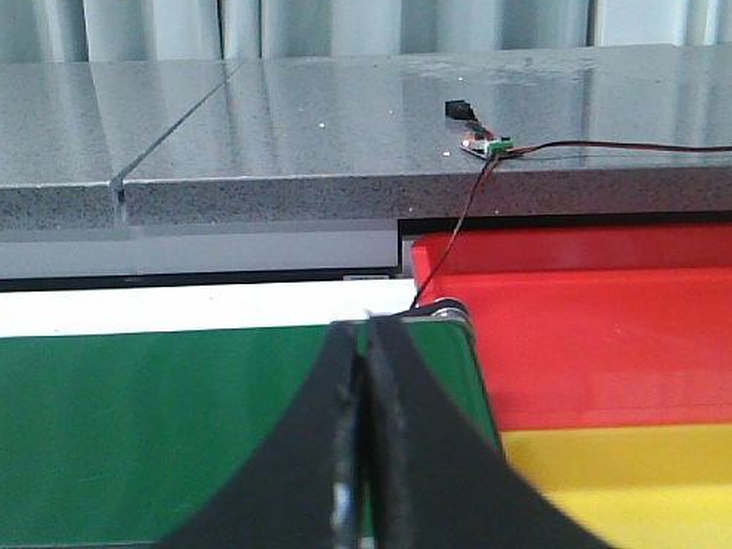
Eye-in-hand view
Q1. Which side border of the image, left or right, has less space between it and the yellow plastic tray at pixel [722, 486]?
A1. Right.

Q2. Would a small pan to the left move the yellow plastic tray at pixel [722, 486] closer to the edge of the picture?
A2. Yes.

